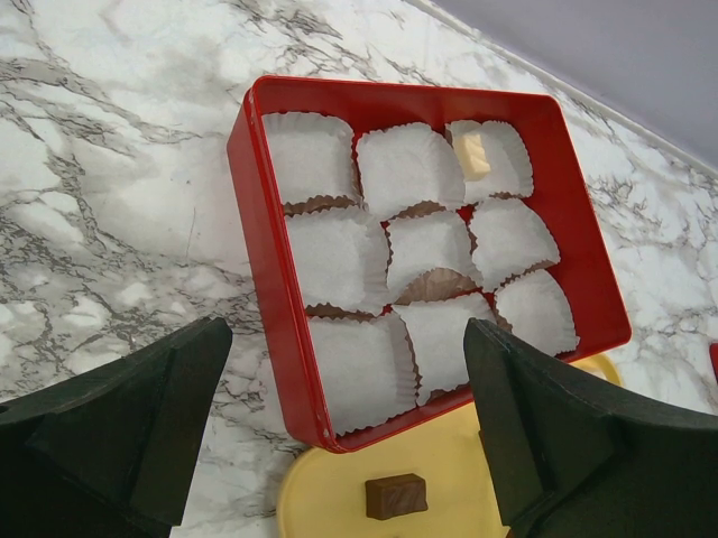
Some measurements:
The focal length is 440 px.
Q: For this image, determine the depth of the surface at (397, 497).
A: Approximately 260 millimeters.
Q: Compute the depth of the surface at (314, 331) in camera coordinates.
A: 274 millimeters, roughly.
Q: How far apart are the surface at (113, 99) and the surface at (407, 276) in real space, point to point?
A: approx 211 millimeters
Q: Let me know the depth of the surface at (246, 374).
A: It's 254 millimeters away.
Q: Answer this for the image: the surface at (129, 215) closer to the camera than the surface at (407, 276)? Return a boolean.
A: True
